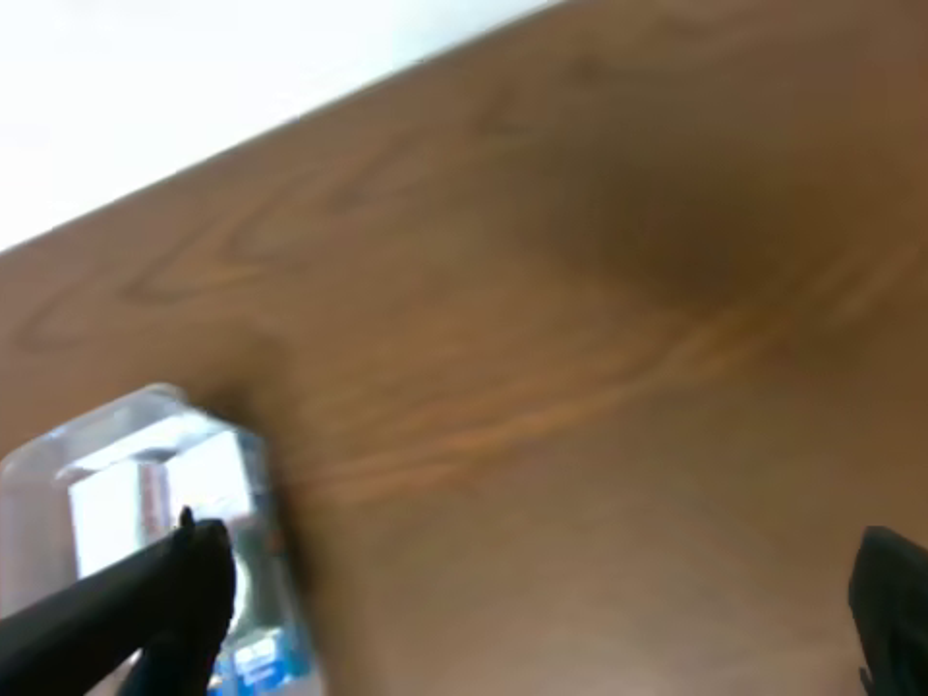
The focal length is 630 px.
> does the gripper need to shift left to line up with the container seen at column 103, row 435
Yep
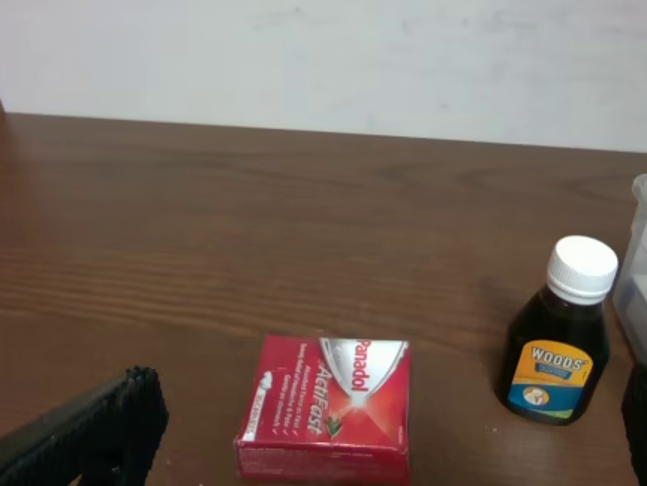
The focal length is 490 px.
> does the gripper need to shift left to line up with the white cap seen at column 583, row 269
Nope
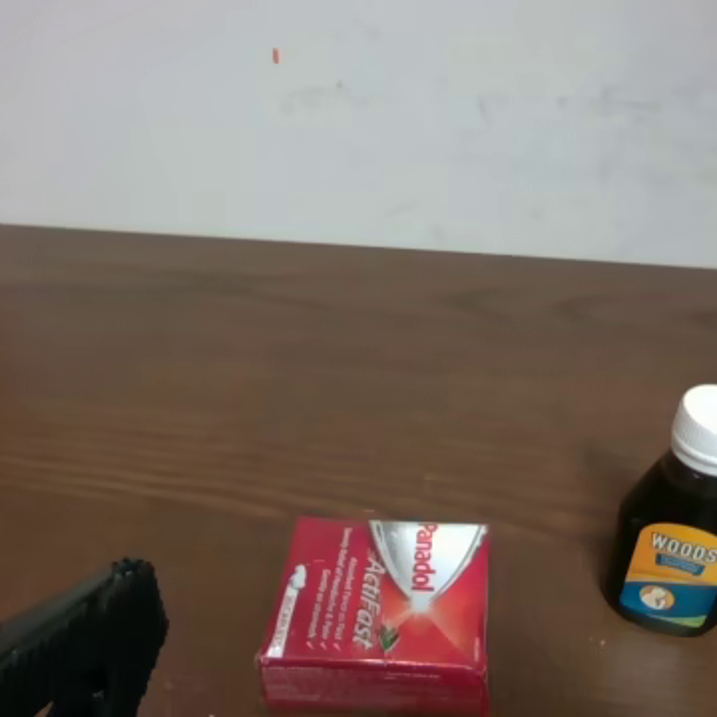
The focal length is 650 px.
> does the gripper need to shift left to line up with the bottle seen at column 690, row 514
Nope
